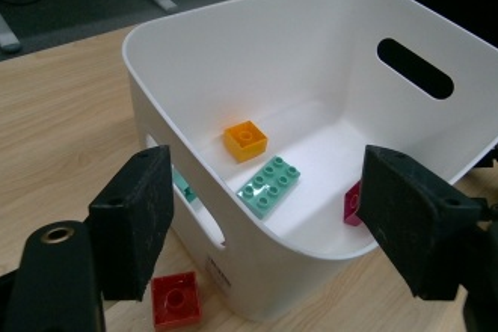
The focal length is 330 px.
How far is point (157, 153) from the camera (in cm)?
9.3
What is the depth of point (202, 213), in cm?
28.5
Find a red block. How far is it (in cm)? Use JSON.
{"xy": [174, 288], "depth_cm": 22.9}
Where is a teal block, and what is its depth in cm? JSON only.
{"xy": [263, 192], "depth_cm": 29.4}
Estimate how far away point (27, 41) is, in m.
1.349
